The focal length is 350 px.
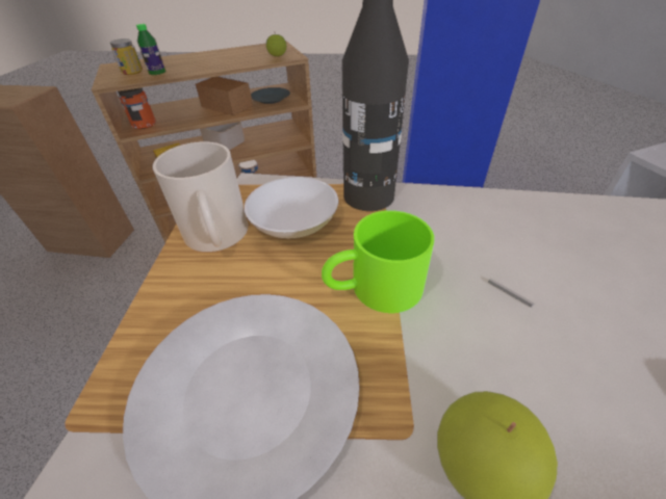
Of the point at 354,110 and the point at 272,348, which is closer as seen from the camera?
the point at 272,348

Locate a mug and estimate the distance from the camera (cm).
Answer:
(383,276), 33.4 cm

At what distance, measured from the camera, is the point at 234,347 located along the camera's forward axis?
13.45 inches

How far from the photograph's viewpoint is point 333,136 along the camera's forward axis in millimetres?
2684

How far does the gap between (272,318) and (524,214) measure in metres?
0.369

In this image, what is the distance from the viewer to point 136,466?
0.847ft

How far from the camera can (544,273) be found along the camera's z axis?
0.405 metres

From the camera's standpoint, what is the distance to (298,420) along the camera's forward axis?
0.290 m

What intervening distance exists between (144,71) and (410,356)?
1.361 meters

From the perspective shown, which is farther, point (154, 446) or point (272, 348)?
point (272, 348)

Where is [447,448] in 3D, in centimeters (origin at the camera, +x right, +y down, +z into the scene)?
(7.6, 13.1, 23.2)

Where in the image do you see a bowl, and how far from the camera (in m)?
(291, 207), 0.506 m

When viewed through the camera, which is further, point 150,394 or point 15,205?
point 15,205

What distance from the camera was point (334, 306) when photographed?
1.245 feet

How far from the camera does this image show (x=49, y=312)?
153.5 centimetres

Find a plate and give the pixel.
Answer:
[241,402]

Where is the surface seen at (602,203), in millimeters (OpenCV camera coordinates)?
(380, -65, 498)

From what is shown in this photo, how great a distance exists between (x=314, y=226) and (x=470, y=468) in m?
0.286

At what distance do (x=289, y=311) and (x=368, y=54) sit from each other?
0.280m

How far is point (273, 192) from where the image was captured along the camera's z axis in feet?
1.655
